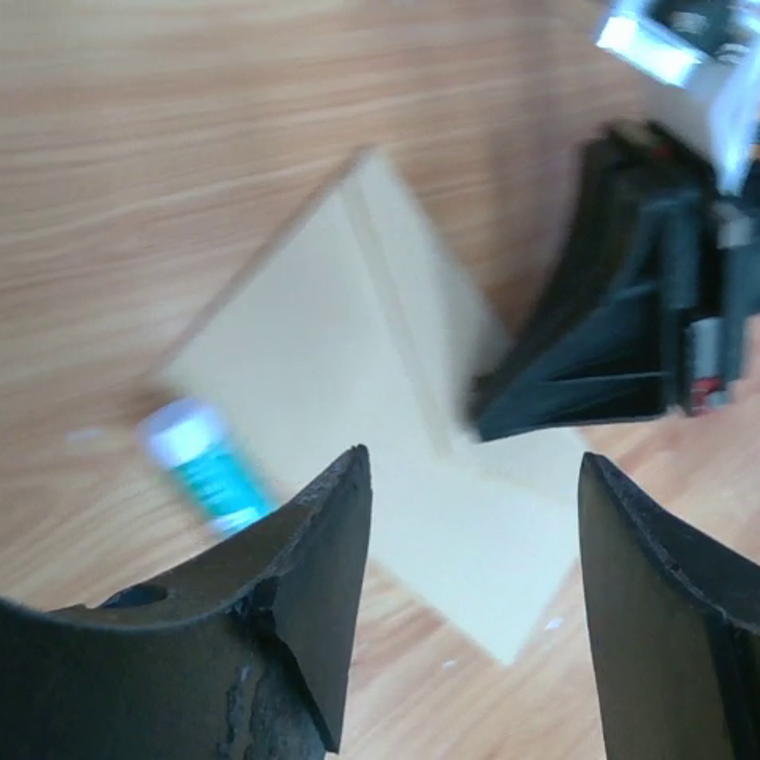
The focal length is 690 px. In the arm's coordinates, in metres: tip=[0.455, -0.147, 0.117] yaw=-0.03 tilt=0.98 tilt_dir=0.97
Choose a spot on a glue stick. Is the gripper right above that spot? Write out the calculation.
Glue stick: pixel (187, 442)
Going straight down, the gripper lands at: (273, 405)
Error right in the image ≈ -0.034 m
Error up in the image ≈ -0.006 m
Image right, in the arm's axes = (cos(yaw), sin(yaw)) = (cos(-0.03), sin(-0.03)) = (1.000, -0.030)
Image up, in the arm's axes = (-sin(yaw), cos(yaw)) = (0.030, 1.000)
Move = error right * image right + error up * image up = -0.034 * (1.000, -0.030) + (-0.006) * (0.030, 1.000) = (-0.034, -0.005) m
Target = tip + move = (0.455, -0.147) + (-0.034, -0.005) = (0.421, -0.152) m
Distance to move = sqrt((-0.034)^2 + (-0.005)^2) = 0.034 m
Lined up (within 0.02 m)? 0.034 >= 0.02, so no
